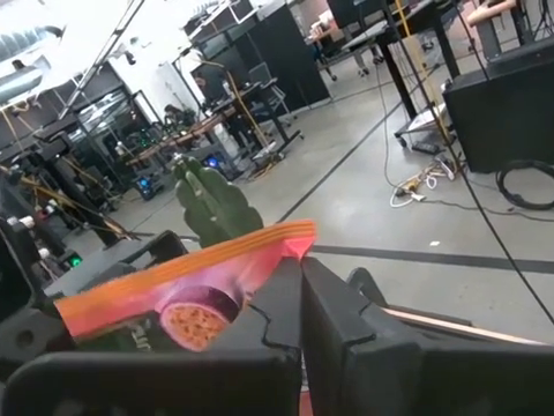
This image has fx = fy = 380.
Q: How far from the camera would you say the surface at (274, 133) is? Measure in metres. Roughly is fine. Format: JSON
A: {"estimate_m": 5.26}
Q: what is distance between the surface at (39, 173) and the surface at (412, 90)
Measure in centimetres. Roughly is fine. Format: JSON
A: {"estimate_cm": 319}
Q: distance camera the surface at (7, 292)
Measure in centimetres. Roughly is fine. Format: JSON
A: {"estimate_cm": 16}
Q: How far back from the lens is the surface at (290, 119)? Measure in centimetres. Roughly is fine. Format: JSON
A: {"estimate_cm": 561}
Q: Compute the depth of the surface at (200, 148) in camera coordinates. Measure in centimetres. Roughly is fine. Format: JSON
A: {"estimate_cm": 503}
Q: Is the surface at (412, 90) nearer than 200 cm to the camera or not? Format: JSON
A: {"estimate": false}
